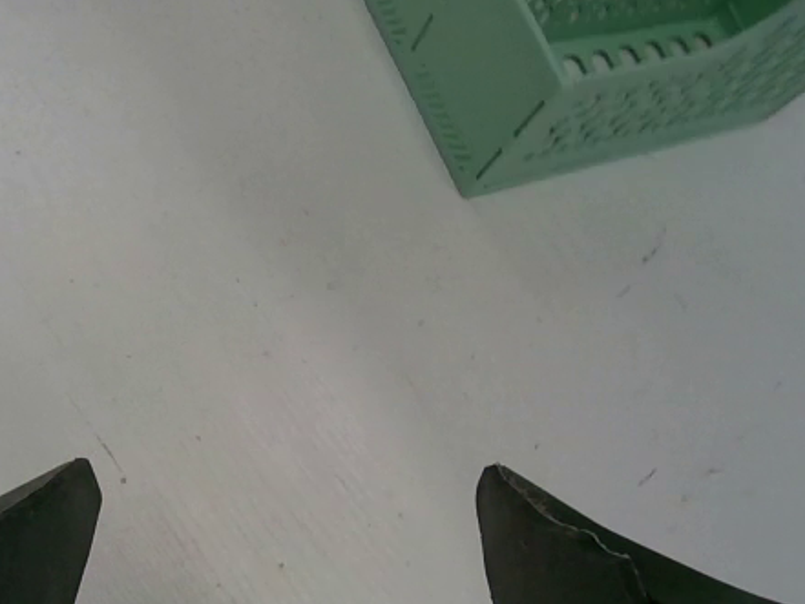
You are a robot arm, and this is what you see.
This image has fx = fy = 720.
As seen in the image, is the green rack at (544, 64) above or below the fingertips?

above

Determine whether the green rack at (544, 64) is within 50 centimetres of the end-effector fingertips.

yes

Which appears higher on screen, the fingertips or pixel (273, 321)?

pixel (273, 321)

